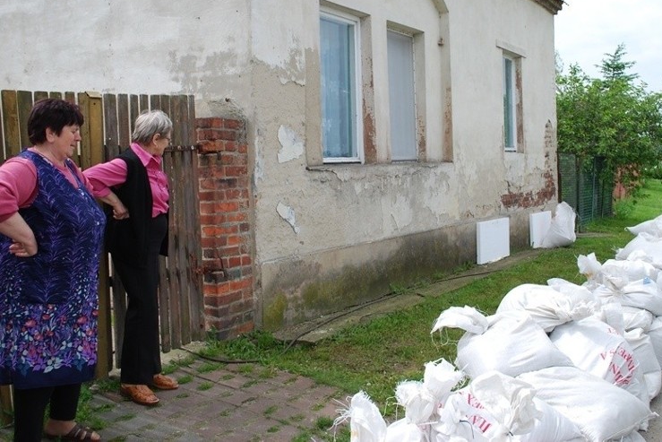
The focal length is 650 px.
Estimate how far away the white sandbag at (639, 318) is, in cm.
439.8
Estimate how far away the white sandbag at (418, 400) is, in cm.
259.4
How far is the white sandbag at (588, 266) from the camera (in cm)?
494.5
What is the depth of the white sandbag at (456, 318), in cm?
352.3
